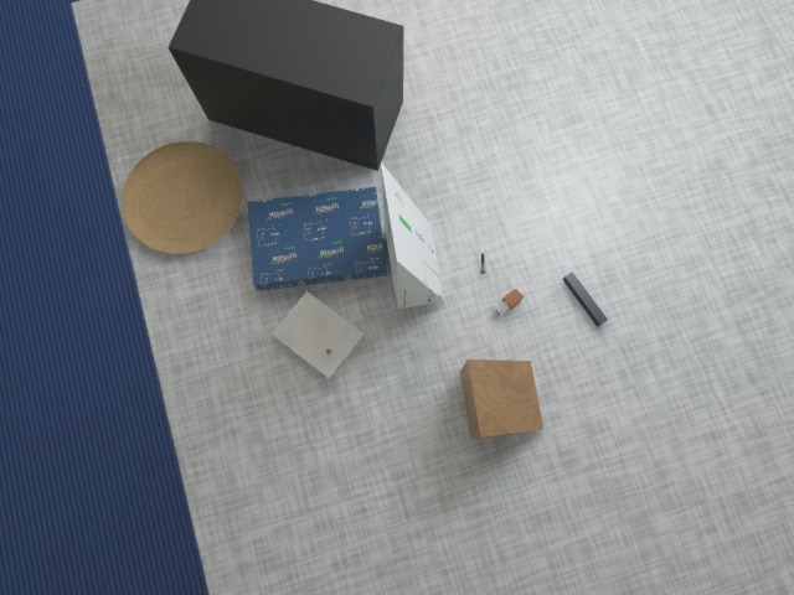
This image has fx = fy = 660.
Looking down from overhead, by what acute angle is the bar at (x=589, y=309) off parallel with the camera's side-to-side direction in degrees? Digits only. 57
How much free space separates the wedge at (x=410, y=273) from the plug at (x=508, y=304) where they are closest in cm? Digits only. 6
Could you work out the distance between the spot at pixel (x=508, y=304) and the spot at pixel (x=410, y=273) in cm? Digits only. 17
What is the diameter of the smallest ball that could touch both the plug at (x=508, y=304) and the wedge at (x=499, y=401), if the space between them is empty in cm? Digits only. 5
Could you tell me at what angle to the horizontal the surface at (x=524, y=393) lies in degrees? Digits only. 48
